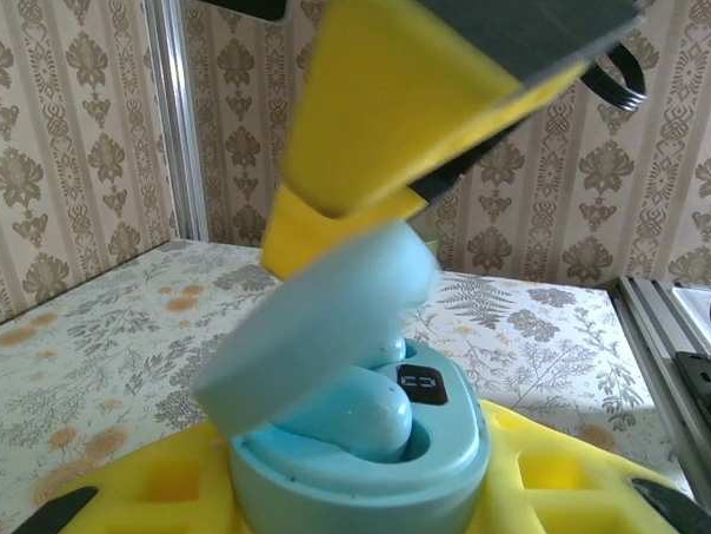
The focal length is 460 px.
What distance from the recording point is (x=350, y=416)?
0.061 metres

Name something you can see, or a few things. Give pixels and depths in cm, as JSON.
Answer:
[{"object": "pale blue charging case", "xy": [361, 480], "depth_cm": 5.4}]

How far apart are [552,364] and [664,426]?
0.108m

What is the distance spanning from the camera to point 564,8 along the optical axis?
0.248 ft

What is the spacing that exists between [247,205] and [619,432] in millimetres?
655

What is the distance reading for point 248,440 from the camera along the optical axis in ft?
0.201

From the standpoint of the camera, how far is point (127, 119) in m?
0.709

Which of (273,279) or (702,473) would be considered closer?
(702,473)

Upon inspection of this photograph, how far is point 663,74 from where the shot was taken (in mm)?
566

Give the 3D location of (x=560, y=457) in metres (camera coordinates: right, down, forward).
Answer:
(0.030, 0.028, 0.067)

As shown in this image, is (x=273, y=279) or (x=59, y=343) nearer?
(x=59, y=343)

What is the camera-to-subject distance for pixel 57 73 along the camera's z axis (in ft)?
1.932

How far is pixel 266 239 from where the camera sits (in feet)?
0.496

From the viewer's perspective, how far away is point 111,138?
26.94 inches

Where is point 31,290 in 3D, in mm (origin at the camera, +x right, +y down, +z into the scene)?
(-422, 31, 589)

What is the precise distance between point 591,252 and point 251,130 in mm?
569

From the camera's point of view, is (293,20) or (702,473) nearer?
(702,473)

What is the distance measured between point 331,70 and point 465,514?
6.8 cm
